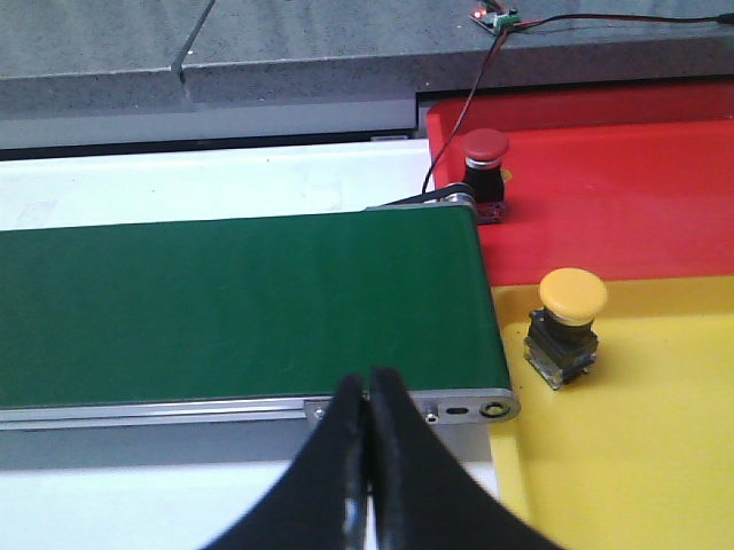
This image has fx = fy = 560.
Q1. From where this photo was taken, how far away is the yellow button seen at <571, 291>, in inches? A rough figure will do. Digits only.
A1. 13

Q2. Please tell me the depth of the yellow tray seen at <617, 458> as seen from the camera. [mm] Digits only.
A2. 332

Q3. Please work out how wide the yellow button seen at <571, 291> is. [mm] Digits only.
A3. 35

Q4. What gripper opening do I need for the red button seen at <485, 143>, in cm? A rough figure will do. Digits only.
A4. 3

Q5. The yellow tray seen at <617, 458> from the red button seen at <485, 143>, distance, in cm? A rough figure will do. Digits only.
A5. 24

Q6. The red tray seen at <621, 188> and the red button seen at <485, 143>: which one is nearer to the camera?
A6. red button

